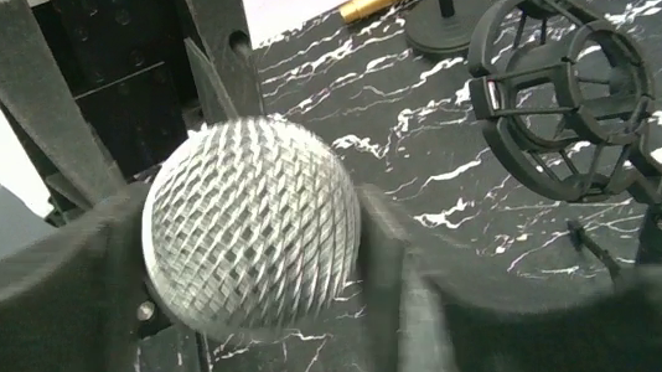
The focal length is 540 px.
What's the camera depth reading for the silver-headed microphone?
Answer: 106 millimetres.
